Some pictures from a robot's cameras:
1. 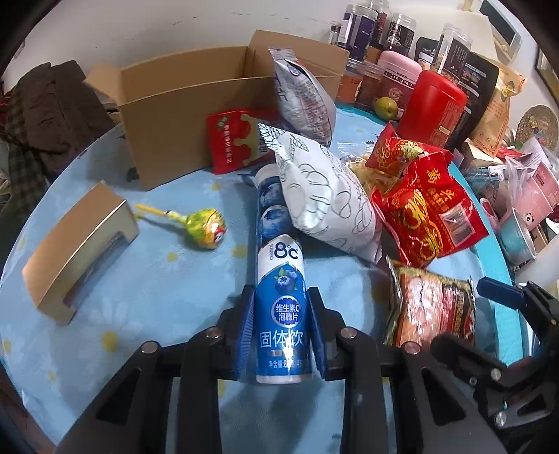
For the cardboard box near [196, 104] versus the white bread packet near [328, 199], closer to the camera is the white bread packet.
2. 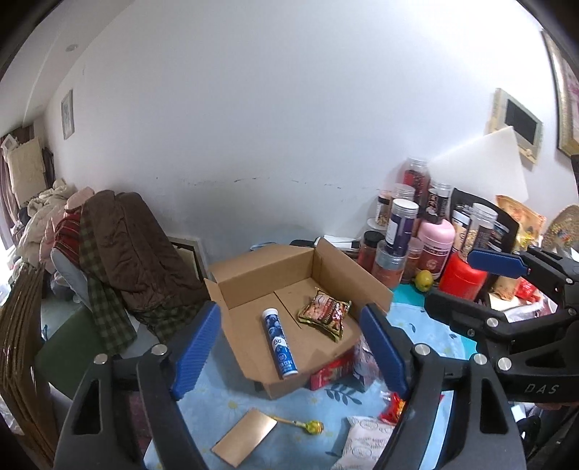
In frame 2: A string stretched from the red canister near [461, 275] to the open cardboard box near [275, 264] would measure 400 millimetres.
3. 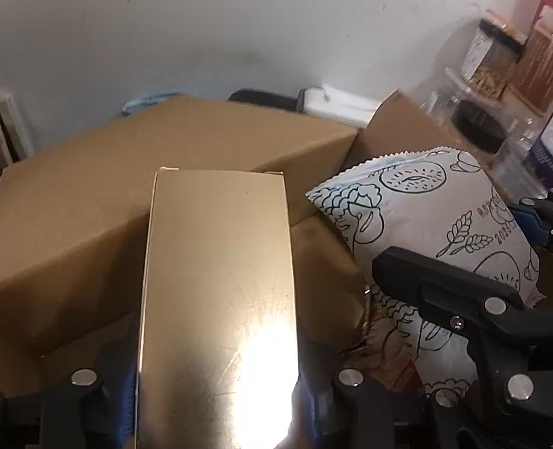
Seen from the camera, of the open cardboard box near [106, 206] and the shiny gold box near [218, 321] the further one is the open cardboard box.
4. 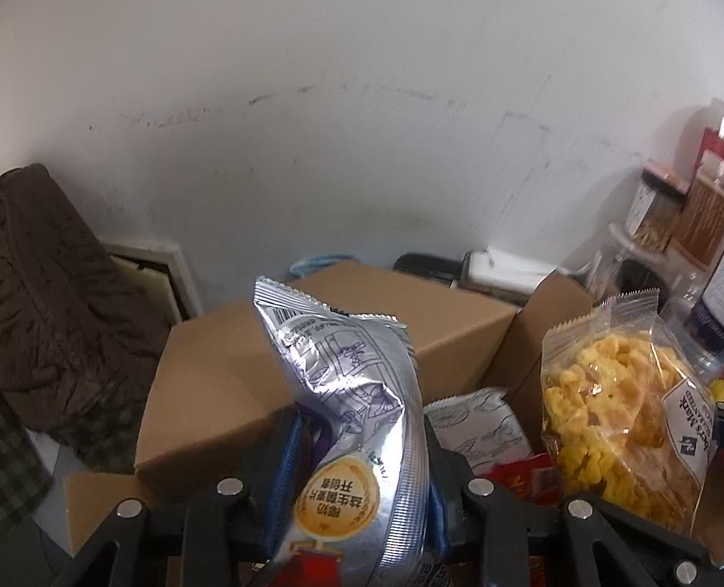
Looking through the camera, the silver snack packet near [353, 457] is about 75 millimetres away.
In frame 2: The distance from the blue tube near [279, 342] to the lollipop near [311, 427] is 163 millimetres.
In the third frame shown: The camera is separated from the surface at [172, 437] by 70 millimetres.
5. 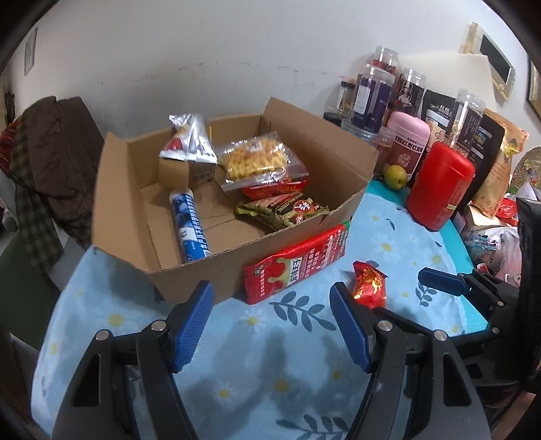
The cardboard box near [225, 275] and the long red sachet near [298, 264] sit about 69 millimetres from each other.
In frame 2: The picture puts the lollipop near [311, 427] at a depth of 241 millimetres.
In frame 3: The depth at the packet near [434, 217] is 102 millimetres.
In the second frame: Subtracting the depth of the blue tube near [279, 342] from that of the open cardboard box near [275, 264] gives 107 millimetres.
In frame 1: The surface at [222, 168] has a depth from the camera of 184 millimetres.
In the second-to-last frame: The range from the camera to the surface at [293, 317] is 110 millimetres.
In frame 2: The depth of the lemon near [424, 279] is 480 millimetres.
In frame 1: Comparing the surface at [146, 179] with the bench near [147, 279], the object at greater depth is the surface at [146, 179].
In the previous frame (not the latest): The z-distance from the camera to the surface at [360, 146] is 381 millimetres.
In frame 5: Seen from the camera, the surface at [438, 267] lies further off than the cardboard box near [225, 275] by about 87 millimetres.
